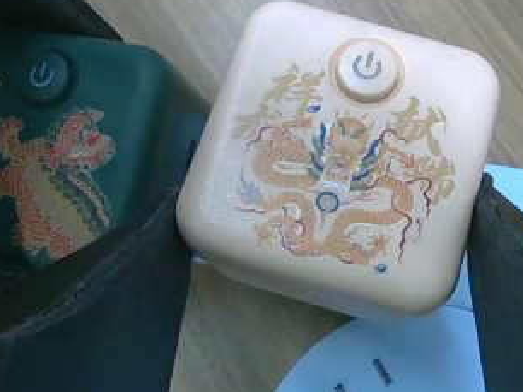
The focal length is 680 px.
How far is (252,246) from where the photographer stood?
0.428 ft

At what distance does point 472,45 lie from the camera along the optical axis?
0.23 m

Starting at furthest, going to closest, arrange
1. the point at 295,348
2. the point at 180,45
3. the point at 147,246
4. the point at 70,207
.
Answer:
the point at 180,45
the point at 295,348
the point at 70,207
the point at 147,246

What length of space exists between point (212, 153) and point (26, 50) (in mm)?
63

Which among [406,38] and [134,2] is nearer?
[406,38]

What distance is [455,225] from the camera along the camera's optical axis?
0.419 feet

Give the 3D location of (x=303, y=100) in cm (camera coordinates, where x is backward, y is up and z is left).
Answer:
(-13.3, 1.9, -0.8)

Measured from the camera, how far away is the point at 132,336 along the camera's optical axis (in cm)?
11.4

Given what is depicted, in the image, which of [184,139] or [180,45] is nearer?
[184,139]

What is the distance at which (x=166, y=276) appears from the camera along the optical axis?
5.20 inches

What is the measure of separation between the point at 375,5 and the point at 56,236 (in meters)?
0.14

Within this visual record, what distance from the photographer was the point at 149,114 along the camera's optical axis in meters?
0.16

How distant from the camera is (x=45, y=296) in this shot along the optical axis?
0.313 ft

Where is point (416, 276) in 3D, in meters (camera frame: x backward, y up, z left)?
(-0.126, -0.015, -0.029)

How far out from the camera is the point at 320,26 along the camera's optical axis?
0.14 metres

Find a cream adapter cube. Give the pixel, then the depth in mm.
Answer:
(344, 147), 131 mm

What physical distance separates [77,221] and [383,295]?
0.236ft

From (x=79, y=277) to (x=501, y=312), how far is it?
2.65 inches
